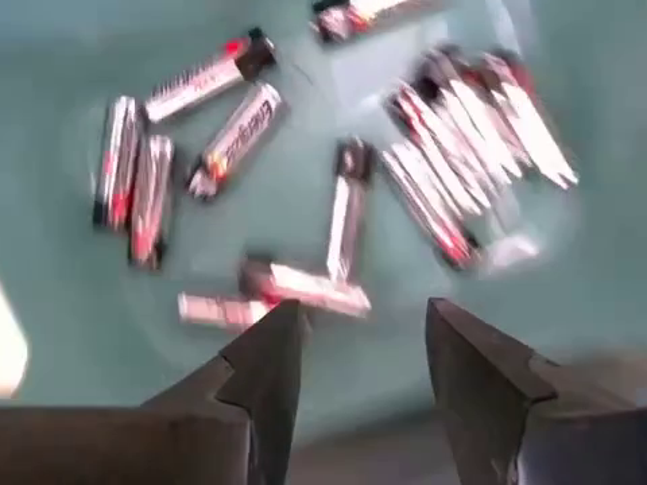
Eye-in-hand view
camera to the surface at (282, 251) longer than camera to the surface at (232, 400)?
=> yes
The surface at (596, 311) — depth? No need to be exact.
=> 17 centimeters
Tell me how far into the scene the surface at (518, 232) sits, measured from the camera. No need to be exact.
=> 16 centimeters
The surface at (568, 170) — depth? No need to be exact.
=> 15 centimeters
